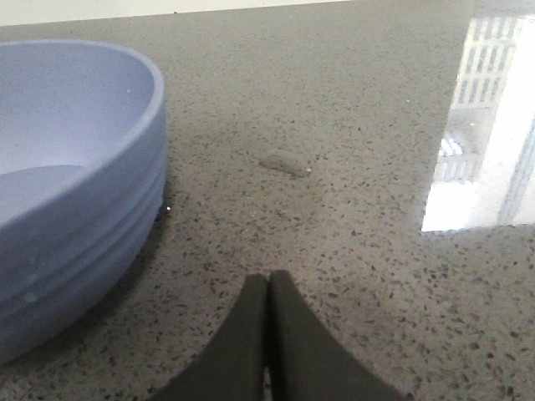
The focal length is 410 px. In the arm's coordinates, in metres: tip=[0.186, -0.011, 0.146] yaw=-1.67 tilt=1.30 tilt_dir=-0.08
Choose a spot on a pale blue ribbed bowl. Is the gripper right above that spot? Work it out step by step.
Pale blue ribbed bowl: at (67, 184)
Where the gripper would land: (281, 361)
Error right in the picture ≈ -0.044 m
Error up in the picture ≈ 0.004 m
Picture right, in the arm's axes = (cos(yaw), sin(yaw)) = (cos(-1.67), sin(-1.67)) = (-0.099, -0.995)
Picture up, in the arm's axes = (-sin(yaw), cos(yaw)) = (0.995, -0.099)
Move = error right × picture right + error up × picture up = -0.044 × (-0.099, -0.995) + 0.004 × (0.995, -0.099) = (0.008, 0.043) m
Goal = tip + move = (0.186, -0.011) + (0.008, 0.043) = (0.194, 0.032) m
Distance to move = √(0.008² + 0.043²) = 0.044 m
Lined up (within 0.02 m)? 0.044 ≥ 0.02, so no
